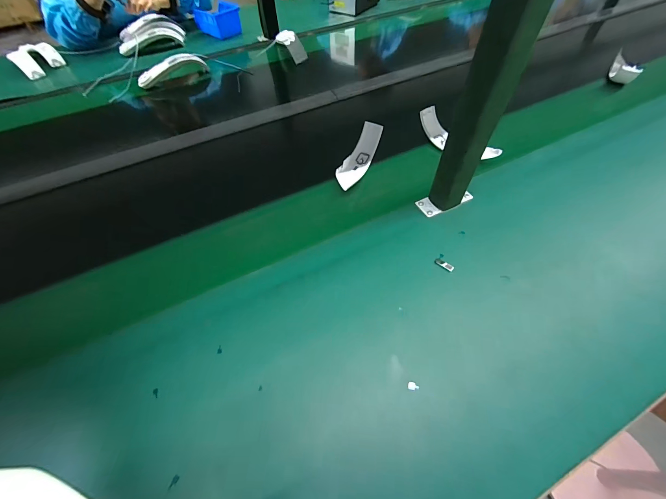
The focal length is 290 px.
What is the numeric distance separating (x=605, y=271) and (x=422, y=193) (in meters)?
0.300

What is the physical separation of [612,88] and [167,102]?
1.433 meters

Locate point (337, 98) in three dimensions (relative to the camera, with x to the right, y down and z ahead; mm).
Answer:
(13, -405, 771)

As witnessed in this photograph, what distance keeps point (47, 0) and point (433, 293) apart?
1.484m

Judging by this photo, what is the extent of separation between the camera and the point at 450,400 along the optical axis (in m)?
0.346

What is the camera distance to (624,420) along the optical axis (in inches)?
12.81

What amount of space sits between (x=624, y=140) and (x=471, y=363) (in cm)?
63.7

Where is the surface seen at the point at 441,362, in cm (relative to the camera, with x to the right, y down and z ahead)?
(14.0, 14.6, 37.1)

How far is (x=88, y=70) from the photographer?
1043 mm

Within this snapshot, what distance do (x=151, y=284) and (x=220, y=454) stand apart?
28.0cm

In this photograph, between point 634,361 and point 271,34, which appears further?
point 271,34

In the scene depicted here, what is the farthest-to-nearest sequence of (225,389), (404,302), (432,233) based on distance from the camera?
(432,233), (404,302), (225,389)

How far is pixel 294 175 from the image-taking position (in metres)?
1.037

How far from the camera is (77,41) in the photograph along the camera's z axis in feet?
3.244

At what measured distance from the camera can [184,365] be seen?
37.3 centimetres

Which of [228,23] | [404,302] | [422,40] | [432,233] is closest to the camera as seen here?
[404,302]

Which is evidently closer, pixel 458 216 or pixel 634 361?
pixel 634 361

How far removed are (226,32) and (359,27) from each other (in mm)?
526

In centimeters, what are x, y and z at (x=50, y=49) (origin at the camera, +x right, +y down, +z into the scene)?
(-94.3, -66.9, 95.8)

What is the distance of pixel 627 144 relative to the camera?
23.95 inches

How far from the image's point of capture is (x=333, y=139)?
1.011m

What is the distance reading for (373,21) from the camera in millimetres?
1174
